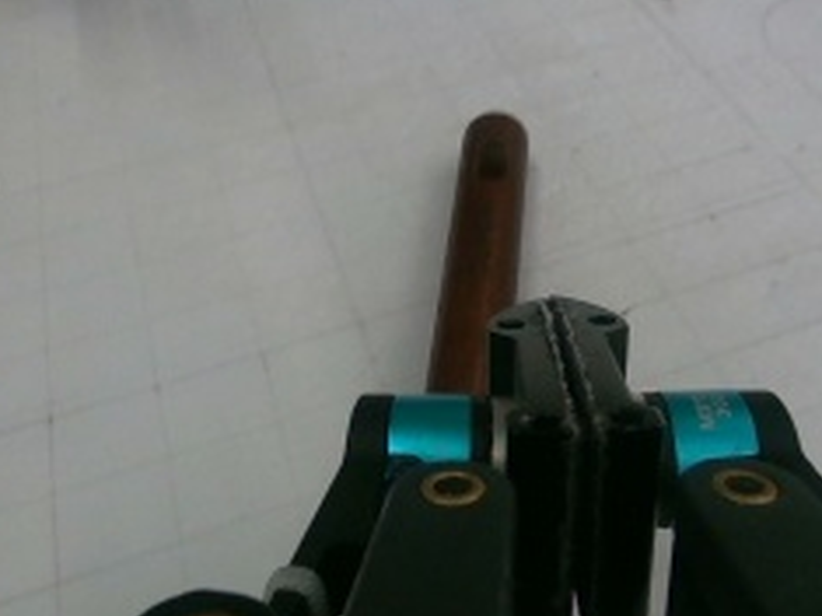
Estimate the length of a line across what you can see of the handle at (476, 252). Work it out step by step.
True span ≈ 1.6 cm
Endpoints: (450, 249), (519, 259)
Apparent span = √((519 - 450)² + (259 - 249)²) = 70 px
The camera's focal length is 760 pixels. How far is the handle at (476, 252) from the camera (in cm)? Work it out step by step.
Depth = focal length · true span / apparent span = 760 · 1.6 / 70 = 17.4 cm
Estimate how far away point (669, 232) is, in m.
0.194
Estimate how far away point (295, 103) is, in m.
0.233
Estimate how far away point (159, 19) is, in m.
0.264
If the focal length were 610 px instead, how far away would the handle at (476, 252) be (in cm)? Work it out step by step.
Depth = focal length · true span / apparent span = 610 · 1.6 / 70 = 13.9 cm
